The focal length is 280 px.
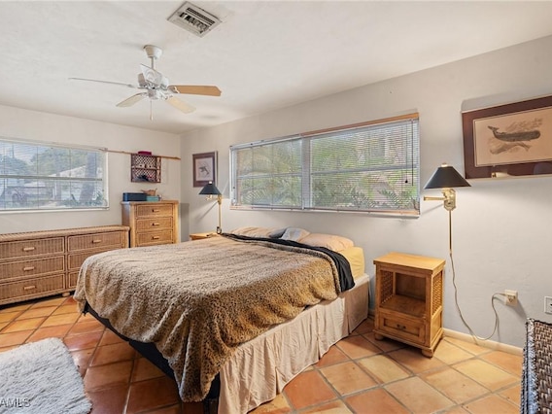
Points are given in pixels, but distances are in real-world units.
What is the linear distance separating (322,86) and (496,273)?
7.66ft

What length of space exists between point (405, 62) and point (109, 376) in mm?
3410

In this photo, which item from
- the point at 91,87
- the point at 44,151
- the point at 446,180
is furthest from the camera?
the point at 44,151

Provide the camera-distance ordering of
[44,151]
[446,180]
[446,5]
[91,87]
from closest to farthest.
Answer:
[446,5] → [446,180] → [91,87] → [44,151]

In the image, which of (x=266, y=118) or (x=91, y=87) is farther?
(x=266, y=118)

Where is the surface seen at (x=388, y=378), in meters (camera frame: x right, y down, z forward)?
(0.78, 1.19, 1.98)

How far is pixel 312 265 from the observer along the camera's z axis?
2.26 meters

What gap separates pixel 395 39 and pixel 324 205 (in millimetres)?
1777

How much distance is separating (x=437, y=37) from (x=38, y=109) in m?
4.57

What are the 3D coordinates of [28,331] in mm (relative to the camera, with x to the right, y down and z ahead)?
(-2355, 1191, 2690)

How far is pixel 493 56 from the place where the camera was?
2.28 meters

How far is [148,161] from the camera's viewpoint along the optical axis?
4.83 m

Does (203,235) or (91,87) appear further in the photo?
(203,235)

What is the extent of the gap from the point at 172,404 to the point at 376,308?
5.65ft

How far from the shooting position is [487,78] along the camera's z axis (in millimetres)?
2312

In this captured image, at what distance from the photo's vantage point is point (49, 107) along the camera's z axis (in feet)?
11.8

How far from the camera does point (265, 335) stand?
5.80 feet

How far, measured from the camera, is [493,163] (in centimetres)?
227

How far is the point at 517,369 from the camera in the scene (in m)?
2.05

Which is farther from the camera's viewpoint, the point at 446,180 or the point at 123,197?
the point at 123,197

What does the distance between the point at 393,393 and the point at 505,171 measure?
6.04 feet

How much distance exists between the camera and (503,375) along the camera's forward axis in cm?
199

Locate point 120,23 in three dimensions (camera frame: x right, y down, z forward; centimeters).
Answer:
(-103, -121, 188)
